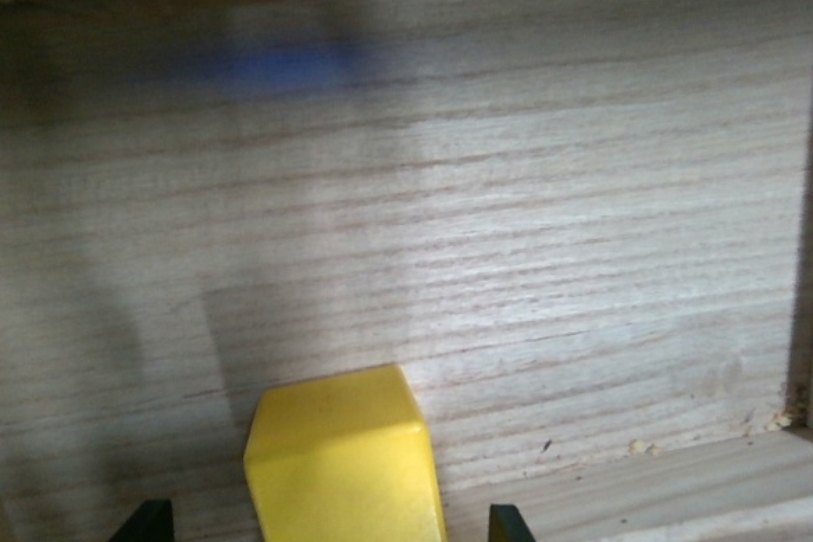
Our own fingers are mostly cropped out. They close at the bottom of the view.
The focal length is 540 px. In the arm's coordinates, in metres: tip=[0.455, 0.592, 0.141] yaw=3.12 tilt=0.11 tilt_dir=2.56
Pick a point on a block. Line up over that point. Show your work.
Block: at (338, 455)
Spot straight below the gripper: (336, 517)
Error right in the picture ≈ 0.000 m
Error up in the picture ≈ 0.030 m
Picture right, in the arm's axes = (cos(yaw), sin(yaw)) = (cos(3.12), sin(3.12)) = (-1.000, 0.022)
Picture up, in the arm's axes = (-sin(yaw), cos(yaw)) = (-0.022, -1.000)
Move = error right × picture right + error up × picture up = 0.000 × (-1.000, 0.022) + 0.030 × (-0.022, -1.000) = (-0.001, -0.030) m
New position = tip + move = (0.455, 0.592) + (-0.001, -0.030) = (0.454, 0.562) m
Length of the move = √((-0.001)² + (-0.030)²) = 0.030 m
Lined up already (within 0.02 m)? 0.030 ≥ 0.02, so no
